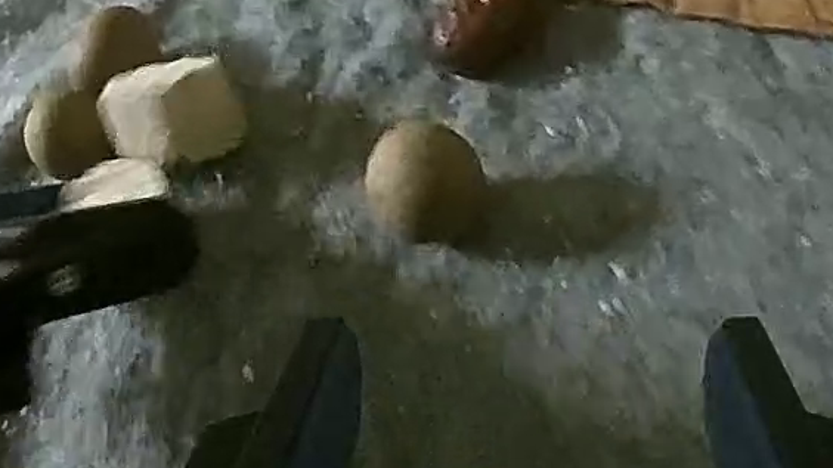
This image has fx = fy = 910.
**Question:** Reading the photo right to left like a line of Arabic text, do you come to the white chunk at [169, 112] after or before the photo's centre?
A: after
B: before
**Answer:** A

**Question:** Pushing the small brown round fruit at [423, 180] in a straight line until it touches the white chunk: which way does the small brown round fruit at [423, 180] travel in the camera's view, left or right?
A: left
B: right
**Answer:** A

